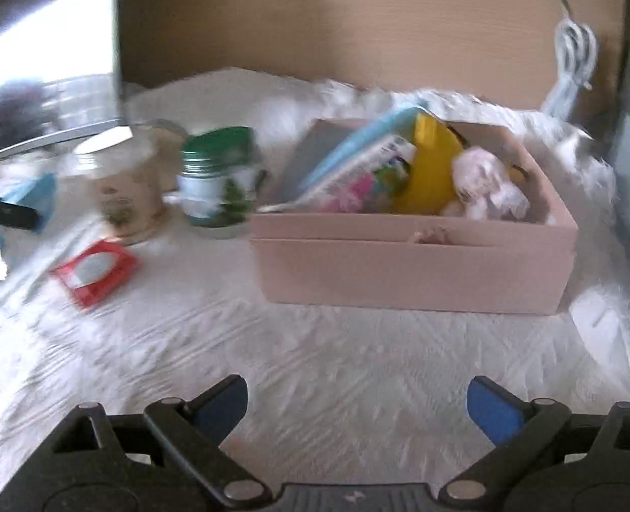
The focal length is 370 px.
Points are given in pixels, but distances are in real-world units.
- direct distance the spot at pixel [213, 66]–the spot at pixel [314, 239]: 0.366 m
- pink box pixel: [411, 267]
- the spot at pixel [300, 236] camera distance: 0.211 m
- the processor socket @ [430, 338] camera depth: Can't see any processor socket
